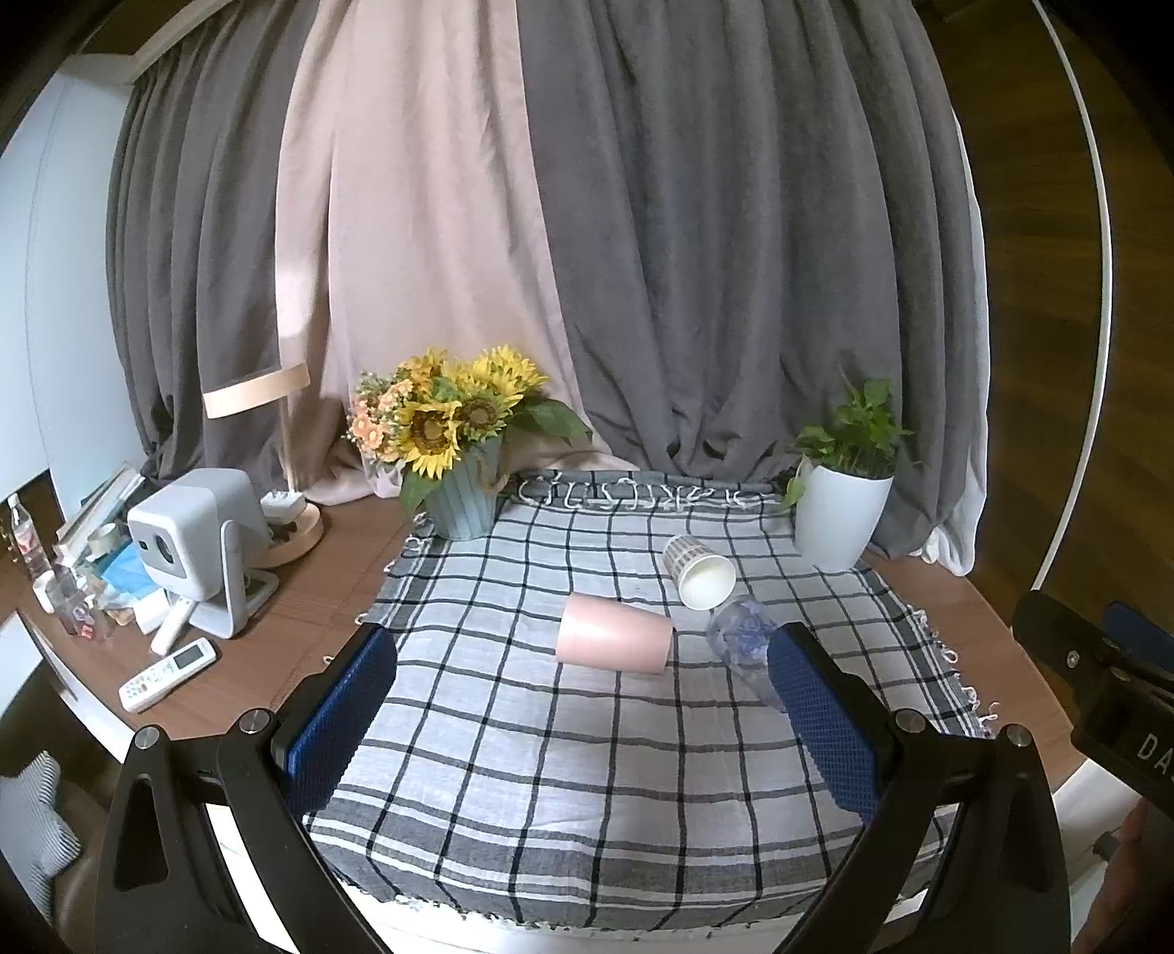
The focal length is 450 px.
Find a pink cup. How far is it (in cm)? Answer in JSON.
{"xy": [601, 634], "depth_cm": 41.0}
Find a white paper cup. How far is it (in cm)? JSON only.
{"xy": [703, 574], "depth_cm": 51.0}
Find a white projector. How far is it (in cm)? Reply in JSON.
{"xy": [202, 531], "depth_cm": 38.3}
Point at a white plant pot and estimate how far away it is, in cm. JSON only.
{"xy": [837, 511], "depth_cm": 53.5}
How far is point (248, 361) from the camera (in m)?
0.675
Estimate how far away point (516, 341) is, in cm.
66.0
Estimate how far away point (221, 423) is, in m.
0.688
